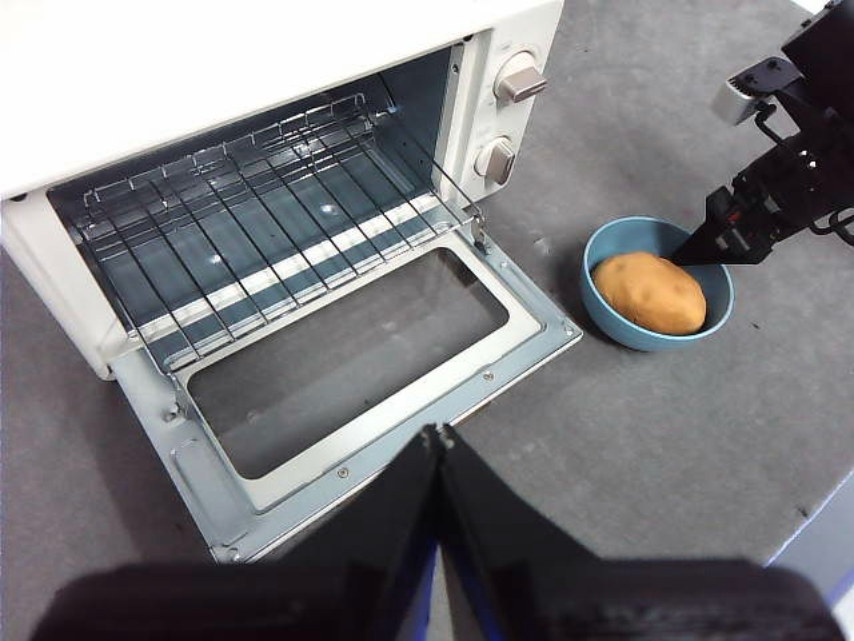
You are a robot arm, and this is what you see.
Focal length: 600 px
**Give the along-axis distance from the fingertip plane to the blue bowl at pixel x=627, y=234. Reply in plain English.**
The blue bowl is 41 cm ahead.

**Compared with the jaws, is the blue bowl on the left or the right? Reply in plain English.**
For the blue bowl, it's right.

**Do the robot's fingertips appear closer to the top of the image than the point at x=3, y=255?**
No.

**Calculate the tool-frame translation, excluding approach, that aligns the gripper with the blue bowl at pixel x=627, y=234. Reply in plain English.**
Move the gripper 16 cm right and 4 cm down.

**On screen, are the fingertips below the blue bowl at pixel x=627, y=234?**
Yes.

